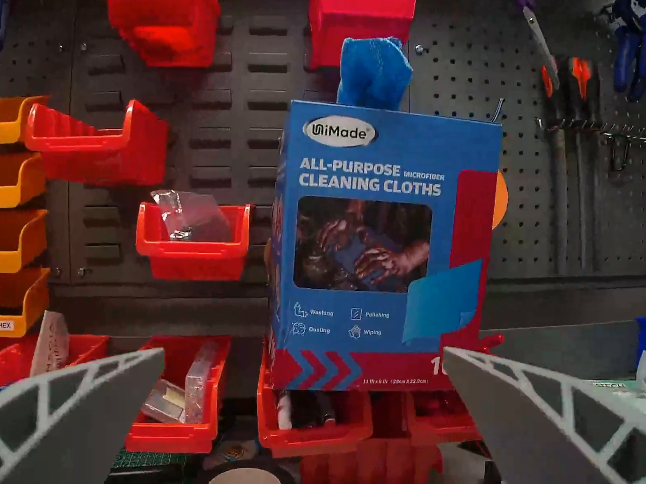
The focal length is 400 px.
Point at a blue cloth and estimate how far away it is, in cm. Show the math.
Position in the image: (374, 65)
Edge pixels: (340, 69), (411, 75)
Size in pixels = sqrt((411 - 340)^2 + (75 - 69)^2) = 71 px
Actual size ≈ 6.0 cm
Distance from the camera = focal length * actual size / size in pixels = 400 * 6.0 / 71 = 33.8 cm
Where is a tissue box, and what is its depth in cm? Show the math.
Position in the image: (377, 263)
Edge pixels: (364, 389), (393, 112)
Size in pixels = sqrt((393 - 364)^2 + (389 - 112)^2) = 279 px
Actual size ≈ 23.2 cm
Distance from the camera = focal length * actual size / size in pixels = 400 * 23.2 / 279 = 33.3 cm
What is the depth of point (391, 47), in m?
0.29
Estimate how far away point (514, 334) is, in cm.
52.5
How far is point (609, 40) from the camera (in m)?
0.55
